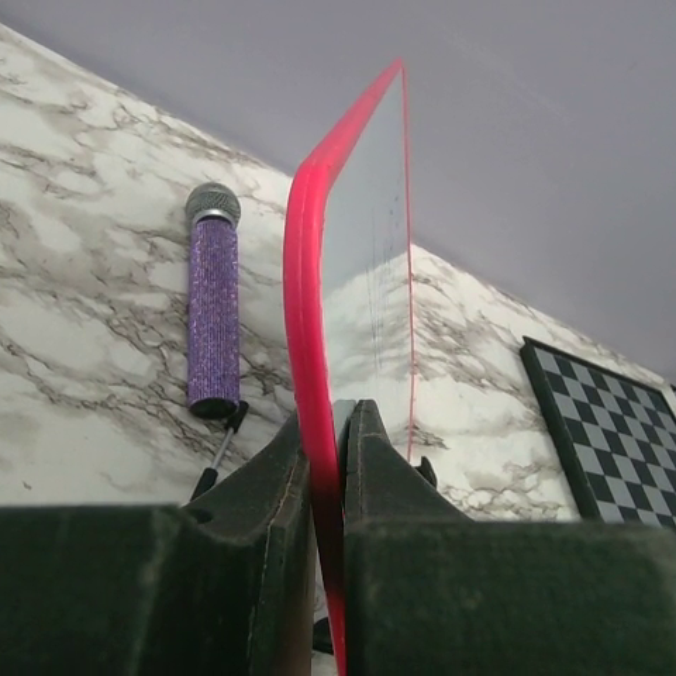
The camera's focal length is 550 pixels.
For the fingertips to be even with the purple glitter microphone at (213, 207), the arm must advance 0.329 metres.
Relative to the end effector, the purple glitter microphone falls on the left.
